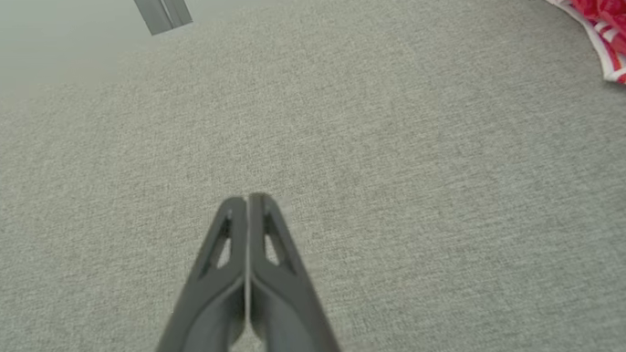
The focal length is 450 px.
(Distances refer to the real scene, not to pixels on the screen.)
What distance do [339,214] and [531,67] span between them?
0.14 meters

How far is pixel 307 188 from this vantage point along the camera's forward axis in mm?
229

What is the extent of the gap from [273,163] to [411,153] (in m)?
0.07

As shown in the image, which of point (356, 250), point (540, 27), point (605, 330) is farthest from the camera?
point (540, 27)

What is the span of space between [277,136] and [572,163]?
5.45 inches

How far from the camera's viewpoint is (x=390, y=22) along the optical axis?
32.2cm

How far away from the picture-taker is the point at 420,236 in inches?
8.00

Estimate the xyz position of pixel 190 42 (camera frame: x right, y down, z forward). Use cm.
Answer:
(-10.6, -11.6, 37.9)

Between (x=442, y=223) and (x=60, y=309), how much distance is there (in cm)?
18.4

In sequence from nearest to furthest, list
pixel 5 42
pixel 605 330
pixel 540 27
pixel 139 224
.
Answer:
pixel 605 330 < pixel 139 224 < pixel 540 27 < pixel 5 42

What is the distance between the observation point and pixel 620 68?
24.4cm

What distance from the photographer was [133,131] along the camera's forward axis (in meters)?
0.29

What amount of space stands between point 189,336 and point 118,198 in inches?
8.14

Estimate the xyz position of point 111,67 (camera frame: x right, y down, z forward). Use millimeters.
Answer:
(-180, -97, 381)

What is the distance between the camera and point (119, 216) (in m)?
0.24

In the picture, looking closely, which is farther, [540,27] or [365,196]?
[540,27]

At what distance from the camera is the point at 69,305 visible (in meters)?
0.21

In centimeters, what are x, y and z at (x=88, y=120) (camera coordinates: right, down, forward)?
(-16.7, -4.1, 31.5)

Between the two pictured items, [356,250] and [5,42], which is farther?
[5,42]

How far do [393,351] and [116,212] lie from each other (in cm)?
16.0

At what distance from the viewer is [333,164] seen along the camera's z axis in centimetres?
23.7

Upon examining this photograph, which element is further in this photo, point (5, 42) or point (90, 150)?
point (5, 42)

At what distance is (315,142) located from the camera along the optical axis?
0.25 m
